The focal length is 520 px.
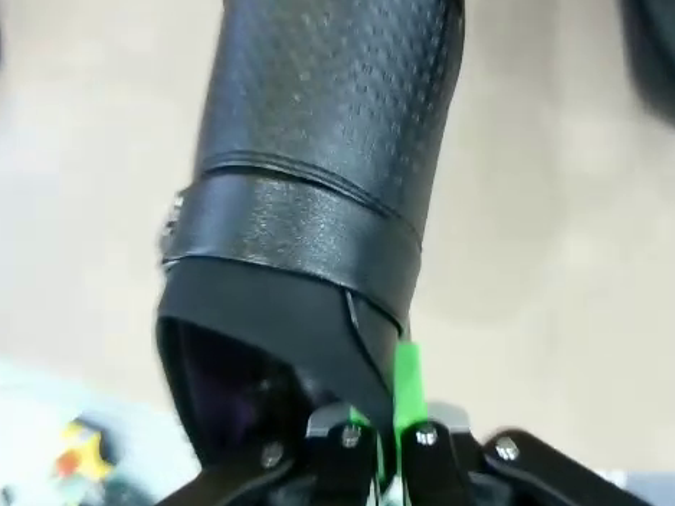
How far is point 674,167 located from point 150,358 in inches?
17.61

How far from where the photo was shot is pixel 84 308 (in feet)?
1.56

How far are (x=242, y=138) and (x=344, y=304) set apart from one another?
0.04m

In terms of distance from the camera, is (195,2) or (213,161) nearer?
(213,161)

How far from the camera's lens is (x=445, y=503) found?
8.3 centimetres

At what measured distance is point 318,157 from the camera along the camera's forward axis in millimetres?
110

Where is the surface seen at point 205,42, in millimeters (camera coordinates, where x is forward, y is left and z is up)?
(334, 94, 144)

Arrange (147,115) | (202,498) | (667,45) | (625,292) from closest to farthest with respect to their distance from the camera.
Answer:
(202,498) → (667,45) → (625,292) → (147,115)

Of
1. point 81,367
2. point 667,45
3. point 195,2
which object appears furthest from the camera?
point 81,367

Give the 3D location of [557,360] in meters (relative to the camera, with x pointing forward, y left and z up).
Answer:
(0.320, -0.144, -0.073)

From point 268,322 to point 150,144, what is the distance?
32.1 cm

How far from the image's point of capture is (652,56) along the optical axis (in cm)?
23.8

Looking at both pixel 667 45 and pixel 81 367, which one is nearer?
pixel 667 45

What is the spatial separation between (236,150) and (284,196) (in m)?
0.02

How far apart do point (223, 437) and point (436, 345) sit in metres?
0.24

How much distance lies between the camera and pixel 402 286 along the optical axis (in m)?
0.12

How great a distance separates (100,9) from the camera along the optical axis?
0.36 meters

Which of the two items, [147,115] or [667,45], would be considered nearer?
[667,45]

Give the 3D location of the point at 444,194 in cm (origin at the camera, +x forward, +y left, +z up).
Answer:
(31.2, -6.5, 3.5)

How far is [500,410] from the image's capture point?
13.72 inches

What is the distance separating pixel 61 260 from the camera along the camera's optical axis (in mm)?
467

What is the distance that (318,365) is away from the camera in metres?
0.10
